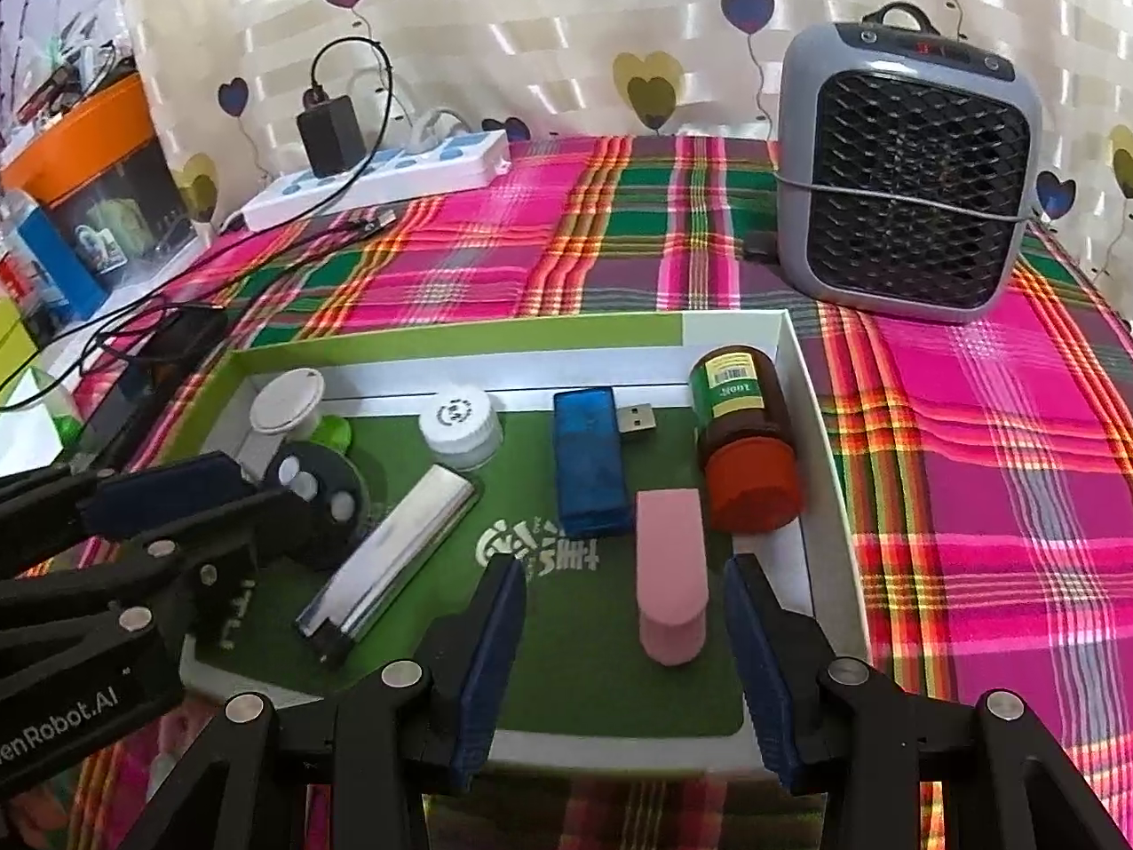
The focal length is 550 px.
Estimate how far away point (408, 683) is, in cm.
7.4
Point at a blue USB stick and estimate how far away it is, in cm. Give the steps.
Pixel: (592, 456)
Opposite edges: (554, 468), (622, 459)
Size in pixels = sqrt((622 - 554)^2 + (468 - 459)^2) = 69 px
Physical size: about 2.1 cm
Depth = focal length * physical size / size in pixels = 550 * 2.1 / 69 = 16.7 cm
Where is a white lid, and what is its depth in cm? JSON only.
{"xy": [286, 399], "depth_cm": 18.1}
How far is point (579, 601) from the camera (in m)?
0.155
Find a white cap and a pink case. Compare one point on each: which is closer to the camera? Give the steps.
White cap: at (459, 421), depth: about 18.3 cm
Pink case: at (672, 572), depth: about 13.4 cm
Comparison: 13.4 < 18.3
Answer: pink case
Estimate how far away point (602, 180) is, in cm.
36.6
